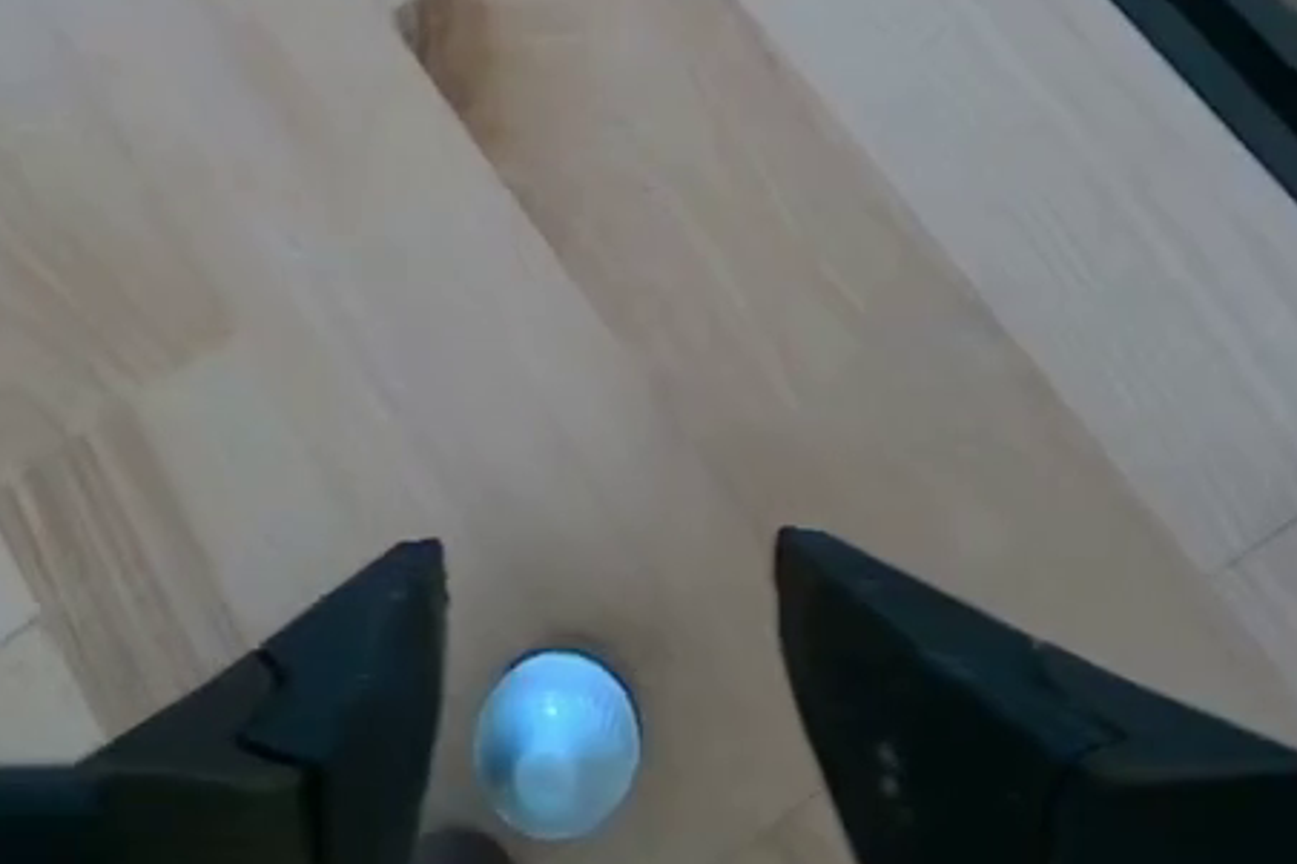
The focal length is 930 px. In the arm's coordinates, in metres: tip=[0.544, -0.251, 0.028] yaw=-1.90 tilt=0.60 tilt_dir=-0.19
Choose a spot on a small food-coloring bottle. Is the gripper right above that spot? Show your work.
Small food-coloring bottle: pixel (555, 736)
Where the gripper would land: (605, 569)
Gap right in the image ≈ -0.006 m
Gap up in the image ≈ -0.018 m
Image right, in the arm's axes = (cos(yaw), sin(yaw)) = (cos(-1.90), sin(-1.90)) = (-0.323, -0.946)
Image up, in the arm's axes = (-sin(yaw), cos(yaw)) = (0.946, -0.323)
Move = gap right · image right + gap up · image up = -0.006 · (-0.323, -0.946) + (-0.018) · (0.946, -0.323) = (-0.015, 0.011) m
Target = tip + move = (0.544, -0.251) + (-0.015, 0.011) = (0.529, -0.240) m
Distance to move = √((-0.015)² + 0.011²) = 0.019 m
Lined up (within 0.02 m)? 0.019 < 0.02, so yes
